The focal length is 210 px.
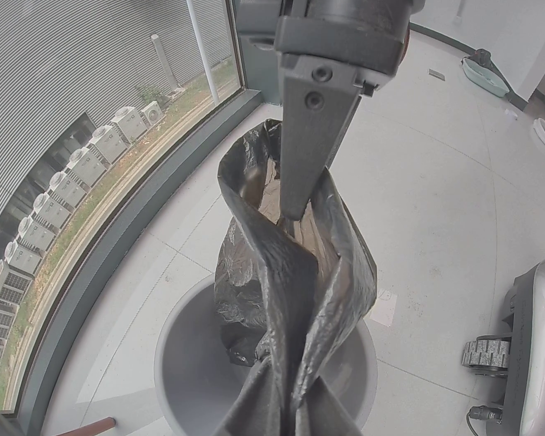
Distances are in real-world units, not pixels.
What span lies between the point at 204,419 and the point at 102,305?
1.576 ft

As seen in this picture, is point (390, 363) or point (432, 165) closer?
point (390, 363)

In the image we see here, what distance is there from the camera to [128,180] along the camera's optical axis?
1.795ft

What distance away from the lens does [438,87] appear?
3.107ft

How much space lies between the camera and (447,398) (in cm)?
27.9

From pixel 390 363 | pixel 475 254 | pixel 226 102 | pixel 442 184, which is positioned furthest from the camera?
pixel 226 102

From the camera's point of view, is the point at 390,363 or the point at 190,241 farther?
the point at 190,241

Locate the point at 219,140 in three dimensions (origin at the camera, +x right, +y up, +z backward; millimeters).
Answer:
(-177, 262, -704)

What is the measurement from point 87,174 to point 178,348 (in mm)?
486

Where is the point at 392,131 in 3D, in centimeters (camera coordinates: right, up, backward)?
(43.2, 33.0, -71.1)

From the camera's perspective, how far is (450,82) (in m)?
1.014

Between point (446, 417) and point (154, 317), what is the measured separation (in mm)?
710

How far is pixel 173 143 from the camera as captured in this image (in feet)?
2.114

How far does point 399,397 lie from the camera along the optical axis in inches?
11.94

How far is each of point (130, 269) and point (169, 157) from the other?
1.133 ft

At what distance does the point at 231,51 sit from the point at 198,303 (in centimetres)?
82.6

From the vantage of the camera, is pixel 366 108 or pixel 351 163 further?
pixel 366 108

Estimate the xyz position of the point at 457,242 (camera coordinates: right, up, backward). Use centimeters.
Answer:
(50.4, -5.2, -47.0)

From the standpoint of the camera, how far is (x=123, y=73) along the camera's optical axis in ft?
1.323

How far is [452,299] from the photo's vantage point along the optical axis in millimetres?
396

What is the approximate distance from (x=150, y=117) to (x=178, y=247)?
0.367m

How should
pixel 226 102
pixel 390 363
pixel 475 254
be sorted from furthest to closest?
pixel 226 102 → pixel 475 254 → pixel 390 363

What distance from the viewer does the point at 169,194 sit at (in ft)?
1.981
